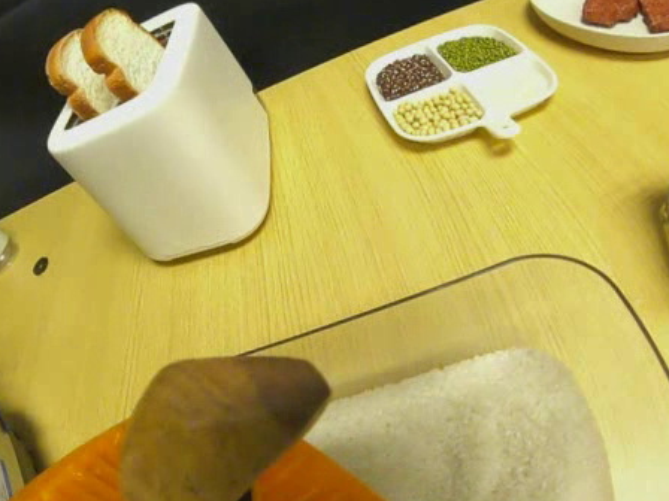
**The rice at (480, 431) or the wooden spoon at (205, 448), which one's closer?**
wooden spoon

